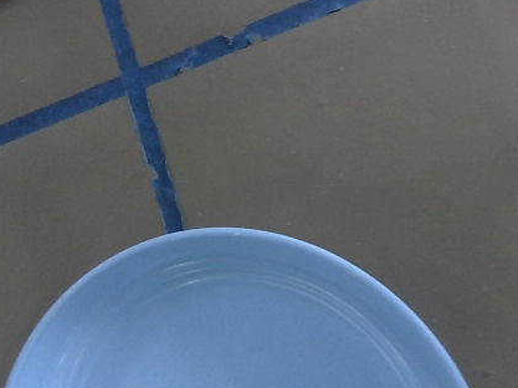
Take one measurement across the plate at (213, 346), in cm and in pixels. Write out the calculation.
Real size ≈ 17.1 cm
Opposite edges: (21, 351), (445, 351)
Size in pixels = 445 - 21 = 424 px
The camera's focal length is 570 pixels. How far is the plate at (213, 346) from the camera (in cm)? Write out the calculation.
Depth = focal length × real size / size in pixels = 570 × 17.1 / 424 = 23.0 cm
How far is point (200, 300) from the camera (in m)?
0.247
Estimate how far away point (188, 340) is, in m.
0.248
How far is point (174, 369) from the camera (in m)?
0.249
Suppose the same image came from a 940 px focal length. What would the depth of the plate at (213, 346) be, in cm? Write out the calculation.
Depth = focal length × real size / size in pixels = 940 × 17.1 / 424 = 37.9 cm
